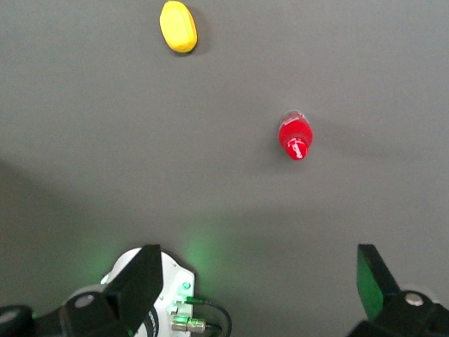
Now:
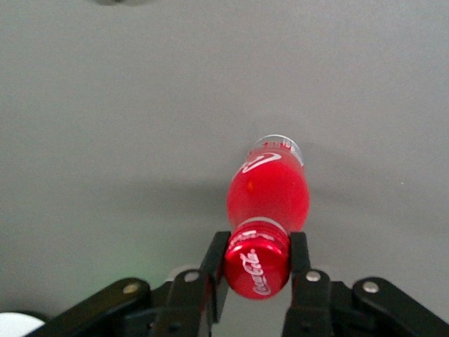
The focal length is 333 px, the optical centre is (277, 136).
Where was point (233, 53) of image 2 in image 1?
[259, 73]
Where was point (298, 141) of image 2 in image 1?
[303, 116]
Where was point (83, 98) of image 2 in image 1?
[176, 111]
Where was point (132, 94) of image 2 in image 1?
[204, 104]
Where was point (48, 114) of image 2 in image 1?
[156, 124]
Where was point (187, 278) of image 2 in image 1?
on the gripper
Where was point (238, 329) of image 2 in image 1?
[284, 236]
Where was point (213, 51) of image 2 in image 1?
[248, 73]
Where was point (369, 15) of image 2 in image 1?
[331, 41]
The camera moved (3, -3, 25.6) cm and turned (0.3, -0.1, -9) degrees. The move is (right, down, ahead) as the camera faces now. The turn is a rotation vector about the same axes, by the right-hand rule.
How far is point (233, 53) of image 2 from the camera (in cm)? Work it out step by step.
Match in image 1: (259, 73)
Lens distortion: small
Without the rotation = (259, 73) rotated by (-0.3, 0.1, 9) degrees = (270, 73)
Disparity in x = 270 - 233 = 37 px
Pixels from centre = 270 - 277 = -7 px
Depth = (focal length × move right - pixels from centre × move ahead) / disparity = (333 × 3 - (-7) × 25.6) / 37 = (999 - (-179.2)) / 37 = 1178.2 / 37 = 31.8 cm
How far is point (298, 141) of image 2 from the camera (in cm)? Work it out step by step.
Match in image 1: (303, 116)
Lens distortion: small
Without the rotation = (303, 116) rotated by (-0.3, 0.1, 9) degrees = (306, 122)
Disparity in y = 122 - 141 = -19 px
Pixels from centre = 122 - 136 = -14 px
Depth = (focal length × move down - pixels from centre × move ahead) / disparity = (333 × (-3) - (-14) × 25.6) / (-19) = (-999 - (-358.4)) / (-19) = -640.6 / (-19) = 33.7 cm
